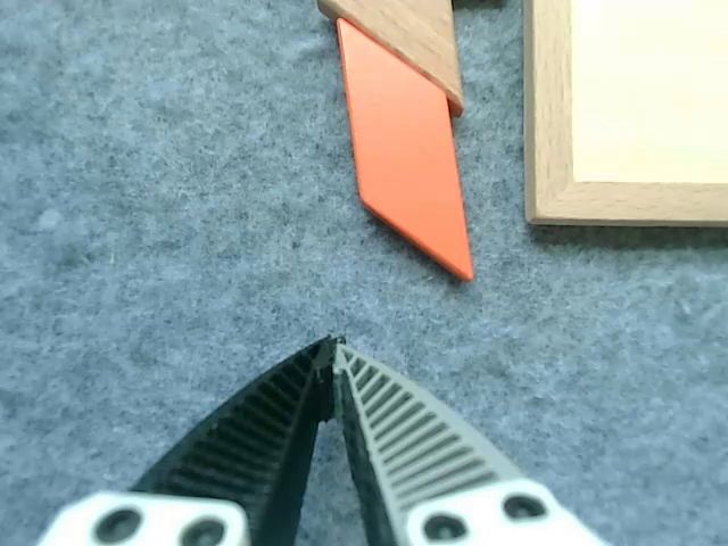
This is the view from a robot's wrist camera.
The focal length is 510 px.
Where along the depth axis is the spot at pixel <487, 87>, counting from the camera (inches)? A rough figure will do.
Approximately 5 inches.

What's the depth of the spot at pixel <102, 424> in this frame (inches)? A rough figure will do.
5 inches, roughly.

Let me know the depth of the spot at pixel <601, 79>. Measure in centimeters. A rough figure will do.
About 13 centimeters.

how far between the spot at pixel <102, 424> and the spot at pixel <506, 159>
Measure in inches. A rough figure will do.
Close to 5 inches.

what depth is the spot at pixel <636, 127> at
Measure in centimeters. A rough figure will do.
Maybe 13 centimeters.

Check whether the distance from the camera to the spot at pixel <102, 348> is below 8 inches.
yes

